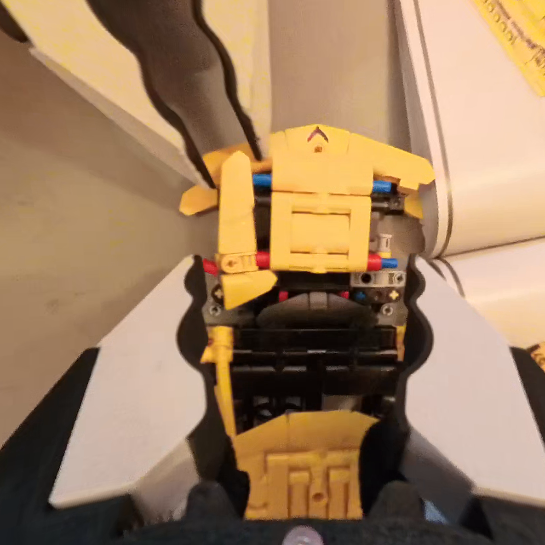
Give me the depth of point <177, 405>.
Depth: 75 mm.

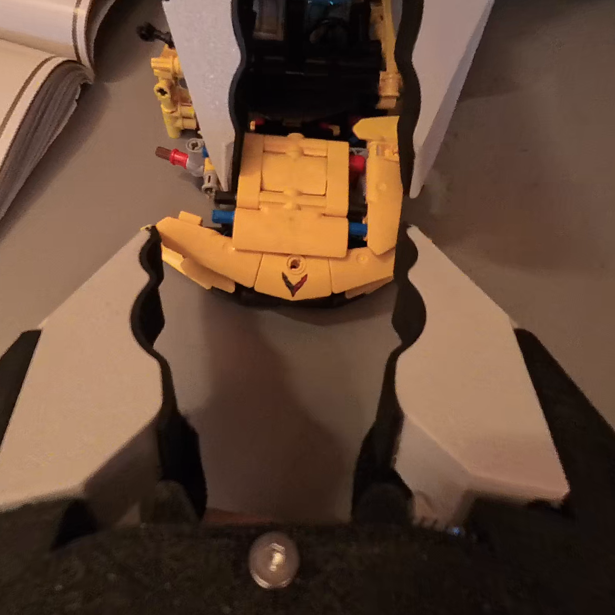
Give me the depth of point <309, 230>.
Depth: 144 mm.

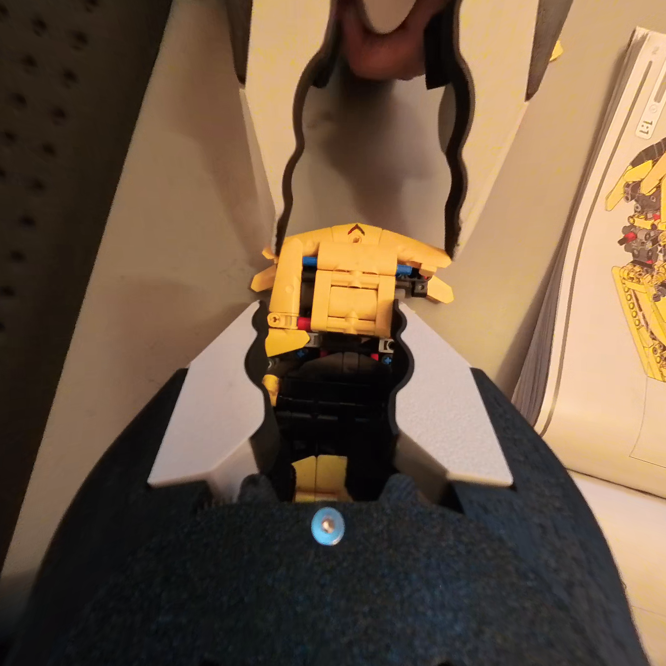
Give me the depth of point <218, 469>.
Depth: 62 mm.

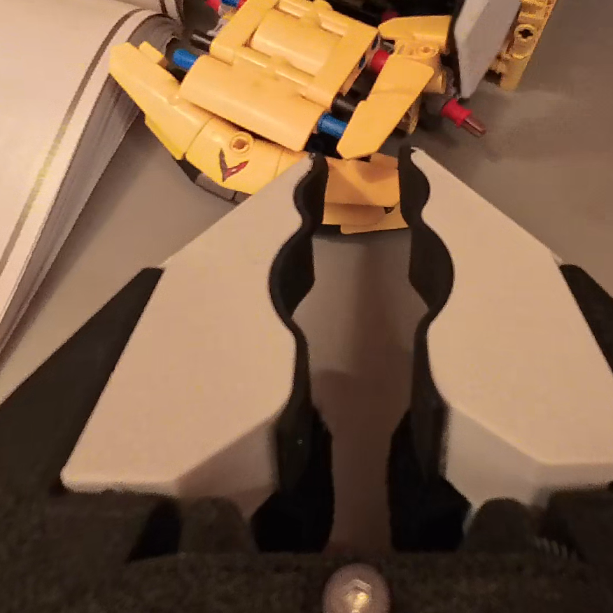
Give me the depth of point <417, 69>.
Depth: 148 mm.

